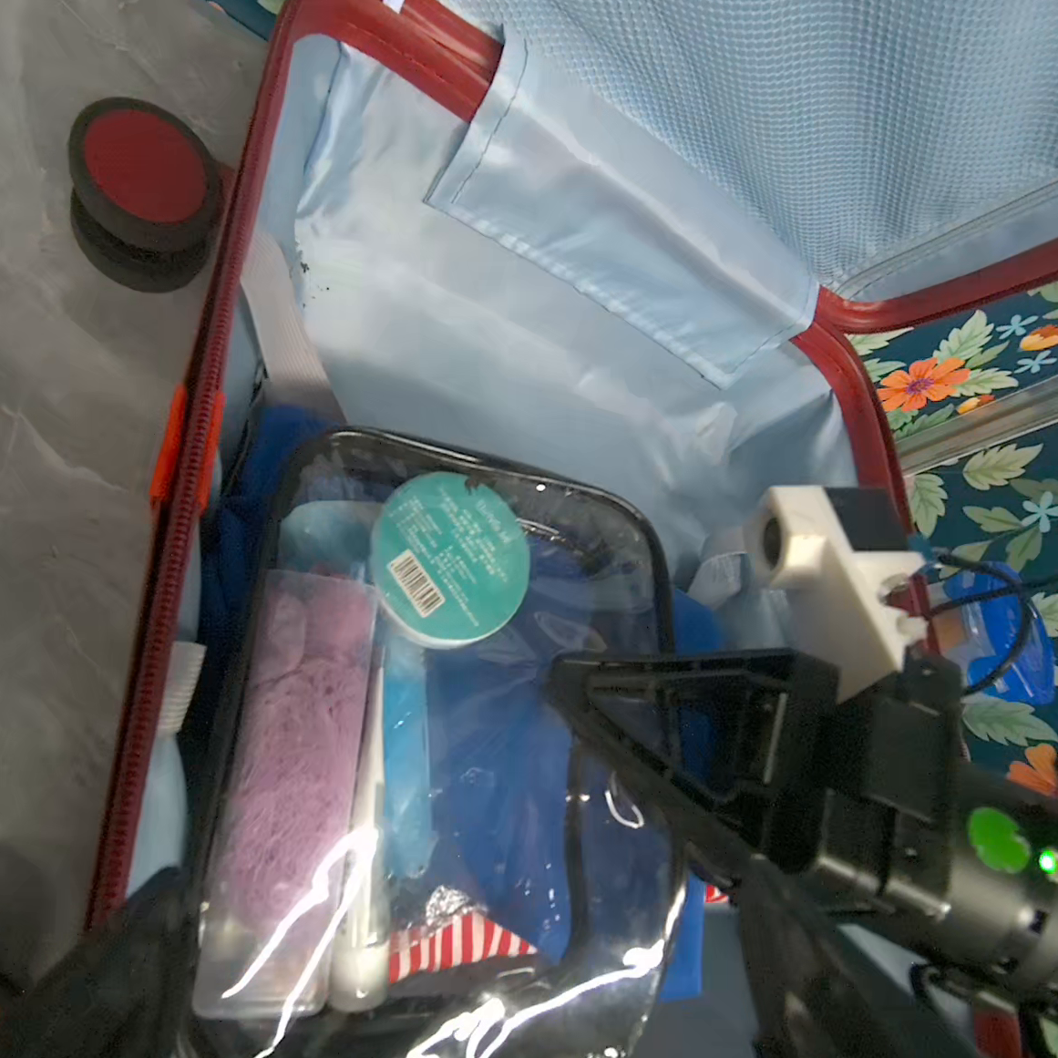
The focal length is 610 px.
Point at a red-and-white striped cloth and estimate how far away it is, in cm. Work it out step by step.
Pixel: (426, 950)
Endpoints: (392, 956), (510, 931)
Apparent span = sqrt((510 - 392)^2 + (956 - 931)^2) = 121 px
True span ≈ 3.5 cm
Depth = focal length * true span / apparent span = 610 * 3.5 / 121 = 17.6 cm
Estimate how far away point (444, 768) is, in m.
0.188
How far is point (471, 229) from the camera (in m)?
0.326
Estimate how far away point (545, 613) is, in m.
0.215
